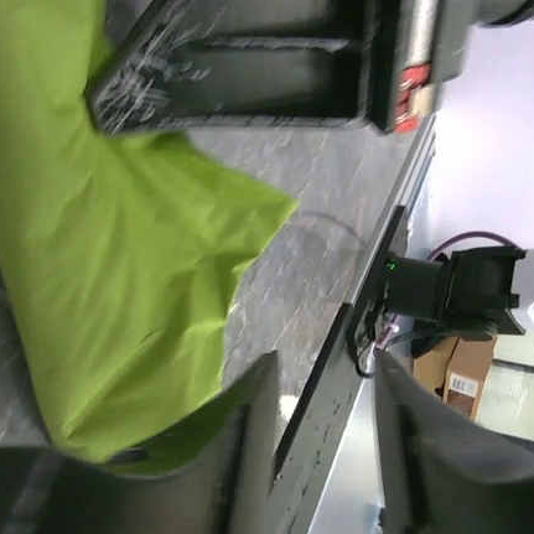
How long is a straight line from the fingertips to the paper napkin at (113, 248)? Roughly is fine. 3 inches
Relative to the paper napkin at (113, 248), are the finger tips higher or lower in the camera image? lower
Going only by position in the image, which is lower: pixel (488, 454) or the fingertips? pixel (488, 454)
